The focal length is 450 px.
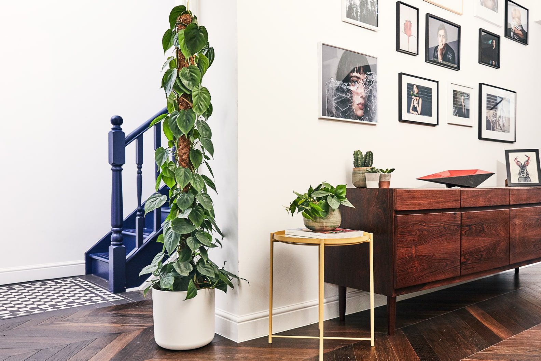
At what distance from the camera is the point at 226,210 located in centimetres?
232

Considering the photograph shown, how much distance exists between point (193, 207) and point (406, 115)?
1646 millimetres

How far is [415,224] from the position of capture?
7.60 feet

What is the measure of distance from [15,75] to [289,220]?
268cm

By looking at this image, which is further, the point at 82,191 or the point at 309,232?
the point at 82,191

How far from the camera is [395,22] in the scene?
2.95 meters

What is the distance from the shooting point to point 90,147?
4.02m

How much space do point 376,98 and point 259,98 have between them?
0.89 metres

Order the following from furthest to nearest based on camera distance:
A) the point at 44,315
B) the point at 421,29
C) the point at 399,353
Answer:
the point at 421,29, the point at 44,315, the point at 399,353

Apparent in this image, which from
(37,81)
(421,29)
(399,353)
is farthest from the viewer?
(37,81)

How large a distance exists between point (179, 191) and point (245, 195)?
0.33m

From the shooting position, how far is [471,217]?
8.71 feet

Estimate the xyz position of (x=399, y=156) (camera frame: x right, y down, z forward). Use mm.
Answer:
(847, -159, 2992)

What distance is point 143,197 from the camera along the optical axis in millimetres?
4418

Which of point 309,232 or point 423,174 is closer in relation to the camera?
point 309,232

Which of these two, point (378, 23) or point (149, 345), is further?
point (378, 23)

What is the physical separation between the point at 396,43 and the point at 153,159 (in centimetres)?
255

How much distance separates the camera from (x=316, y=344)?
2160mm

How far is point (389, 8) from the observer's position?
2.92 metres

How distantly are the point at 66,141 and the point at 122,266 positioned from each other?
1.33m

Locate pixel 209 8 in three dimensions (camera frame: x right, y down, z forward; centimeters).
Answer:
(-32, -91, 241)

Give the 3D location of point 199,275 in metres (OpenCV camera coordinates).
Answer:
(-0.34, 0.46, 2.20)

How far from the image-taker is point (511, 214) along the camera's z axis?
300 centimetres
